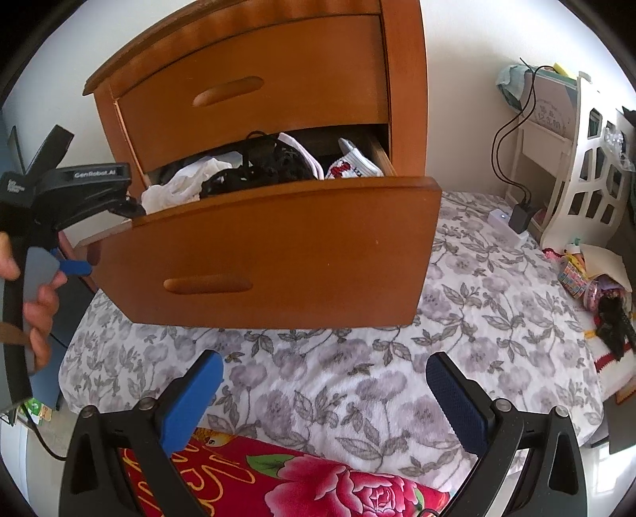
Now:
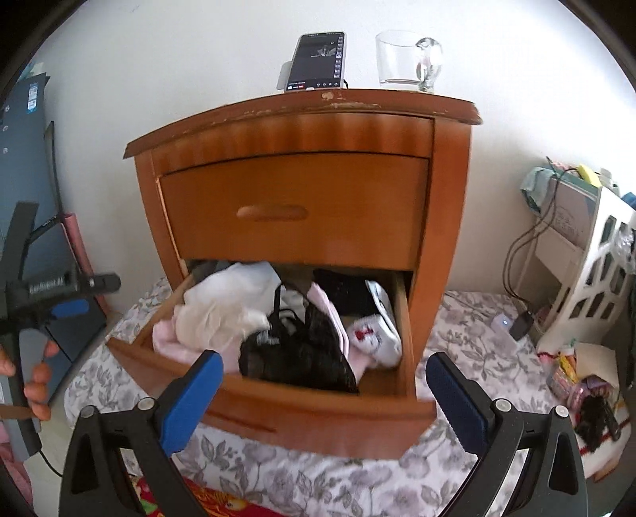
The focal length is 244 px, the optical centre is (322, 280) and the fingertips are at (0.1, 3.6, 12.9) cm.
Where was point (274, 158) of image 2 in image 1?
[225, 41]
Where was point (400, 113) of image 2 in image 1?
out of view
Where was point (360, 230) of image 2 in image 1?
[320, 86]
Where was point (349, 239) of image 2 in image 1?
[310, 97]
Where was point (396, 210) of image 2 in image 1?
[355, 61]
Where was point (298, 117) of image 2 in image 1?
[244, 3]
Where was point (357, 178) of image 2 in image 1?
[309, 38]
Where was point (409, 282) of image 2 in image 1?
[386, 139]
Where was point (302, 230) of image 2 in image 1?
[260, 99]
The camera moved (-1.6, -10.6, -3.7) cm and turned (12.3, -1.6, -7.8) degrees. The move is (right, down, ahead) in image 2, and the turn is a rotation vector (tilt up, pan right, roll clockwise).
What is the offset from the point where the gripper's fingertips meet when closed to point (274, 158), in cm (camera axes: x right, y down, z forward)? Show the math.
Match in image 1: (225, 41)
Lens distortion: too large to triangulate
Depth ≈ 25.6 cm
Right of the camera ≈ -5.5 cm
Down from the camera ≈ -14.3 cm
From the fingertips = (right, down, depth) - fingertips = (-5.5, -14.3, 25.6) - (0.1, 3.6, 12.9) = (-5.6, -17.9, 12.7) cm
Would the fingertips close on that exact spot? no
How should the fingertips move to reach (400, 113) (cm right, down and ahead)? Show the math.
Match in image 1: out of view, so can't triangulate
Depth ≈ 19.7 cm
Right of the camera ≈ 8.0 cm
Down from the camera ≈ -17.0 cm
From the fingertips = (right, down, depth) - fingertips = (8.0, -17.0, 19.7) - (0.1, 3.6, 12.9) = (7.9, -20.6, 6.8) cm
Would the fingertips close on that exact spot? no
